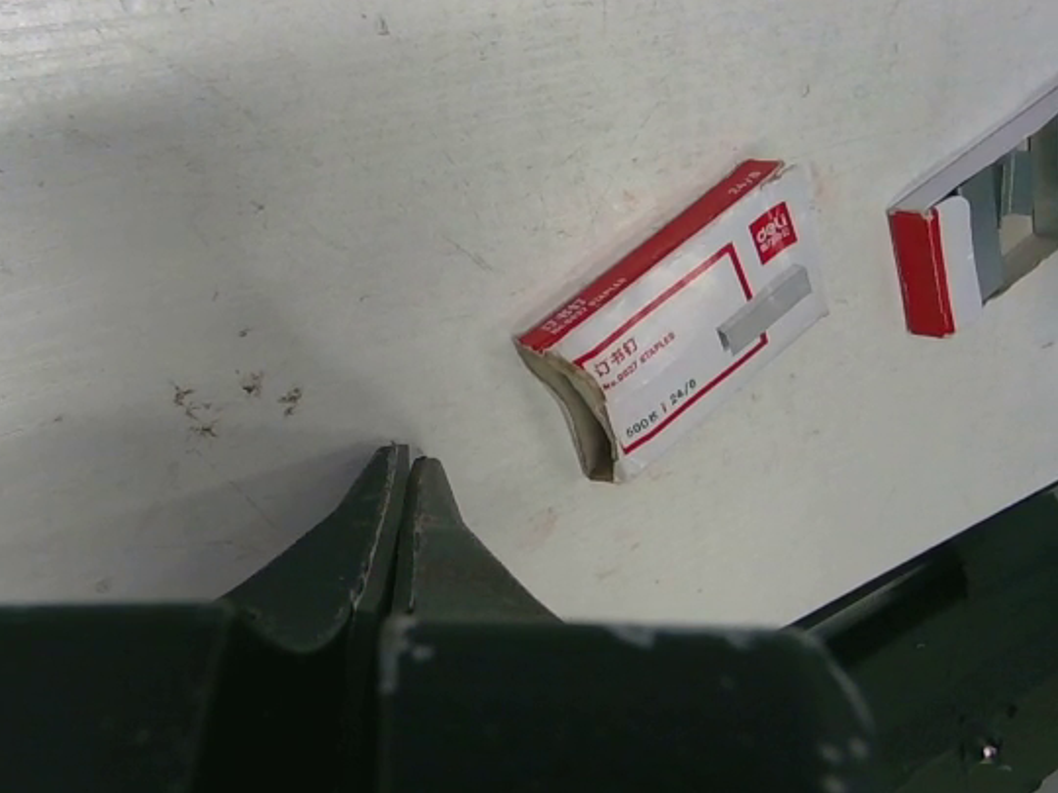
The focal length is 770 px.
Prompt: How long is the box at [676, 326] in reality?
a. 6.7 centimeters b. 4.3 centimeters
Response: a

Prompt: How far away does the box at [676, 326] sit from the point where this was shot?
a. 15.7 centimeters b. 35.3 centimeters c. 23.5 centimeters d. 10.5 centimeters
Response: a

